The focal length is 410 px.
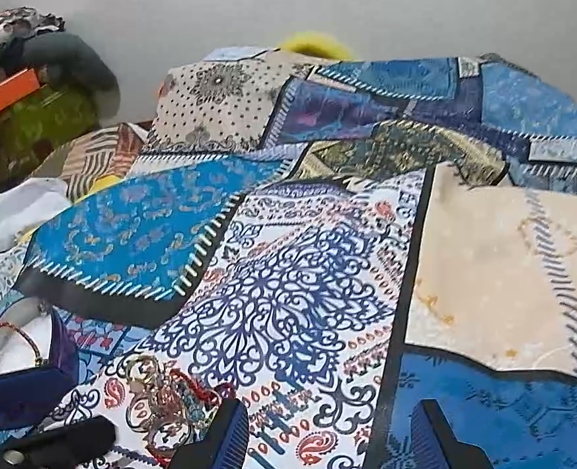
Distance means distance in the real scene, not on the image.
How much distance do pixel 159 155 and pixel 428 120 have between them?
43.3 centimetres

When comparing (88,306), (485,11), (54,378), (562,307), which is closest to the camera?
(54,378)

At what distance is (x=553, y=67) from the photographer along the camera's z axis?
1.170 metres

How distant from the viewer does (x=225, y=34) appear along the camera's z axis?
144.4 centimetres

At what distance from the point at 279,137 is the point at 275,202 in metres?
0.302

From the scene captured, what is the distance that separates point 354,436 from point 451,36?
4.764 feet

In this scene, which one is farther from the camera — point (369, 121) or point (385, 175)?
point (369, 121)

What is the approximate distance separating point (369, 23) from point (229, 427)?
4.842 ft

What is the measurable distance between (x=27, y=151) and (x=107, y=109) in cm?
47.9

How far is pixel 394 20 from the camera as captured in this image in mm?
1265

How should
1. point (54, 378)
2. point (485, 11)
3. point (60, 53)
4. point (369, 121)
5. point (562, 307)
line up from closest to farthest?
1. point (54, 378)
2. point (562, 307)
3. point (369, 121)
4. point (485, 11)
5. point (60, 53)

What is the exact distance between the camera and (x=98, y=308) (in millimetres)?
300

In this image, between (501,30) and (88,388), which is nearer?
(88,388)

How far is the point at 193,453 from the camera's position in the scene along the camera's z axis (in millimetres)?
85

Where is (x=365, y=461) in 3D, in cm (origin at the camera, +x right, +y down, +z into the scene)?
(2.9, 8.6, 13.6)

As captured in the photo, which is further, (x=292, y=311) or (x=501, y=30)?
(x=501, y=30)

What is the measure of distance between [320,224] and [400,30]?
1305mm

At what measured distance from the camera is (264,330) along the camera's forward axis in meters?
0.198

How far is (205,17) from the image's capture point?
4.630 ft

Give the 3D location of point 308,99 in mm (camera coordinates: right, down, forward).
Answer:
(29, -227, 659)

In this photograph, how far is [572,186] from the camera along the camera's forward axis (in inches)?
17.37

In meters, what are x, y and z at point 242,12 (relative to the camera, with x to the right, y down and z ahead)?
(-0.184, -0.846, 1.374)

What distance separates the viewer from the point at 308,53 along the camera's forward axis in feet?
4.685
